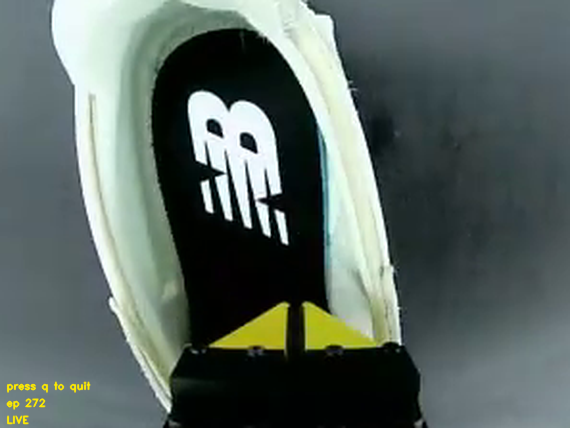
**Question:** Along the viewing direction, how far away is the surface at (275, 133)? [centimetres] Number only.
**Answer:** 12.0

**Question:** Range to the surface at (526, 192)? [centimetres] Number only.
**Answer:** 18.9

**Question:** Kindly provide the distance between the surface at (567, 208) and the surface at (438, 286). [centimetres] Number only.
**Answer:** 9.1

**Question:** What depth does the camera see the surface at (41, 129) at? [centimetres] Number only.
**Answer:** 17.1

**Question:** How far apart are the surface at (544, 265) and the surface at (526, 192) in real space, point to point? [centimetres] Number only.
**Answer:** 5.1

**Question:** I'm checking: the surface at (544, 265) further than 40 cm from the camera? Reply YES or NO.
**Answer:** NO.

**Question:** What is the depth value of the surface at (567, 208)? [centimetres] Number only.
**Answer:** 19.3

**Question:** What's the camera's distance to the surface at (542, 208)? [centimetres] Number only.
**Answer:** 19.2

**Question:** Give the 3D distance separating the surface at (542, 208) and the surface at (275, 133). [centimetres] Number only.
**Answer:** 16.5

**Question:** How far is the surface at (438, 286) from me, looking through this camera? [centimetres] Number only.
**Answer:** 20.3

